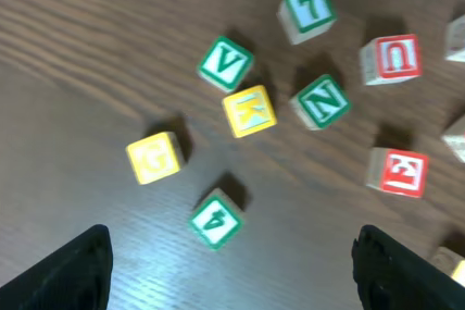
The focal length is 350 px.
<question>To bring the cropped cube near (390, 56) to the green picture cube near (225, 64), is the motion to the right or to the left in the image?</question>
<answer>left</answer>
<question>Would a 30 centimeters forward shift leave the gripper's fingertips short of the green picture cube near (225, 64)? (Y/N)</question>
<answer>N</answer>
